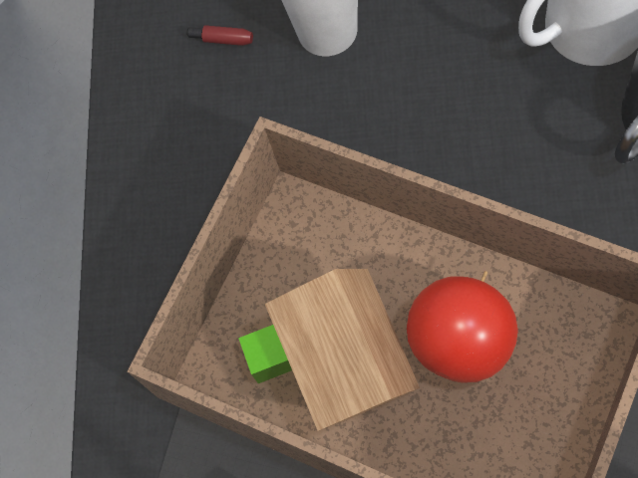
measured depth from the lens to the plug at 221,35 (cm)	84.6
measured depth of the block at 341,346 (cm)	66.1
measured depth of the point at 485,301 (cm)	67.6
